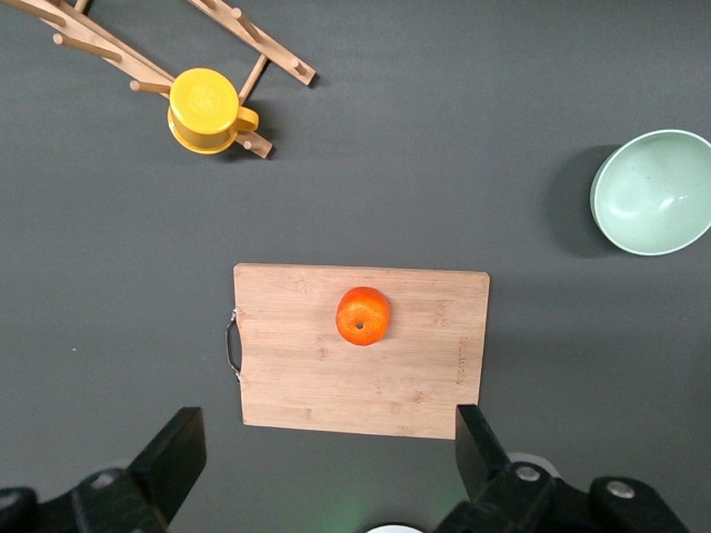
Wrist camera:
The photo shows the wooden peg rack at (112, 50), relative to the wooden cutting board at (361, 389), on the left.
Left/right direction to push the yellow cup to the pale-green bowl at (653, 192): right.
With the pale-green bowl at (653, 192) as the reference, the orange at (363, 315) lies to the left in the picture.
